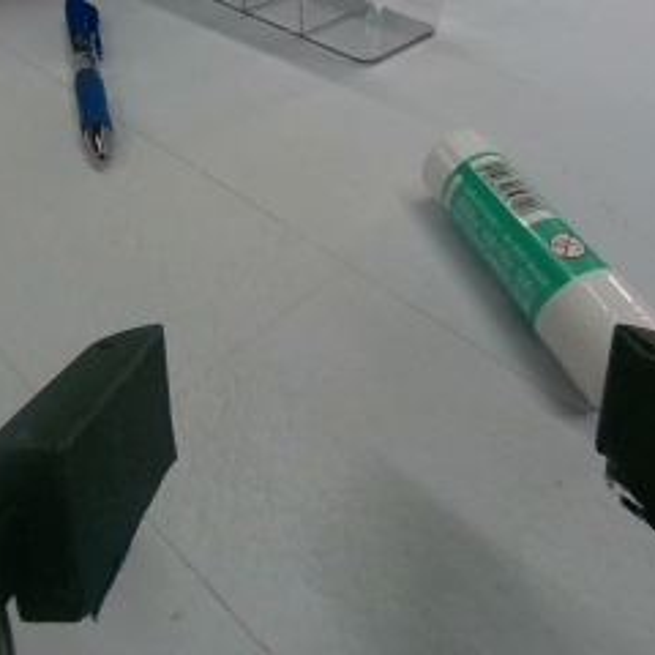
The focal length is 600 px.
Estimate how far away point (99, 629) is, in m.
0.118
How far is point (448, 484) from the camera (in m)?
0.140
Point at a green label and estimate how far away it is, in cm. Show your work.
Pixel: (530, 246)
Opposite edges: (481, 255), (548, 204)
Span in the image = √((548 - 481)² + (255 - 204)²) = 84 px
Real span ≈ 2.3 cm
Distance = focal length · real span / span in the image = 600 · 2.3 / 84 = 16.4 cm
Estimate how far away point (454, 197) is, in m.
0.187
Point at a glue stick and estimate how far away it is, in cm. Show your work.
Pixel: (577, 298)
Opposite edges: (505, 286), (569, 227)
Span in the image = √((569 - 505)² + (286 - 227)²) = 87 px
Real span ≈ 2.3 cm
Distance = focal length · real span / span in the image = 600 · 2.3 / 87 = 15.9 cm
